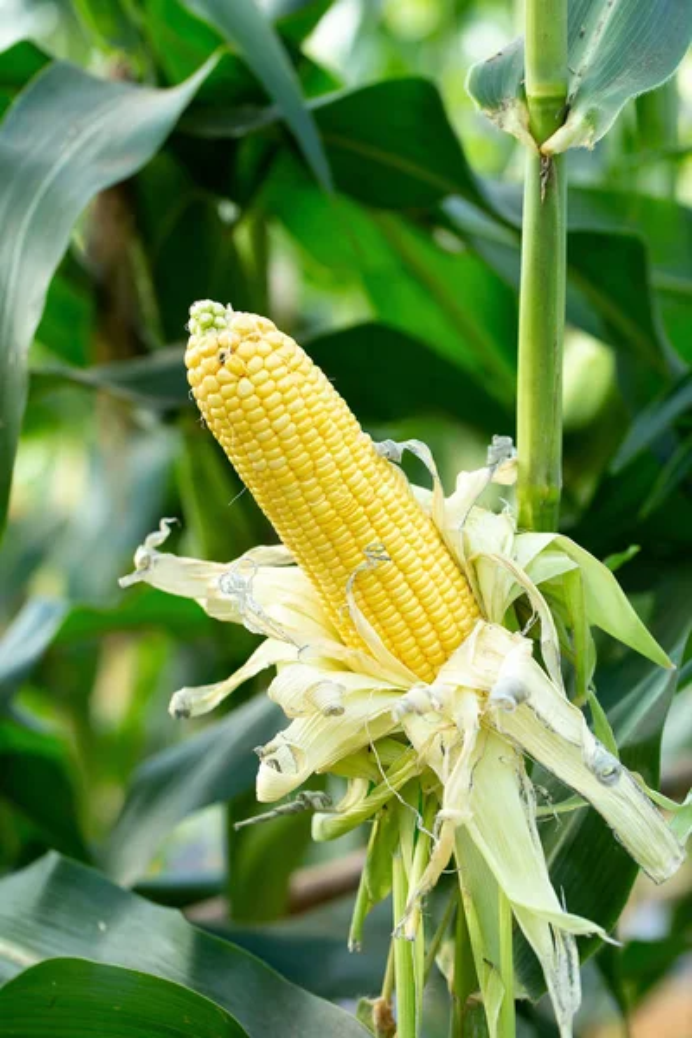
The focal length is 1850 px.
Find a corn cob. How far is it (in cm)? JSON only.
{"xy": [327, 488], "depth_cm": 70.3}
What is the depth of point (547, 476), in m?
0.730
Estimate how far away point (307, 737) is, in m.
0.707
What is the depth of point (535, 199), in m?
0.709
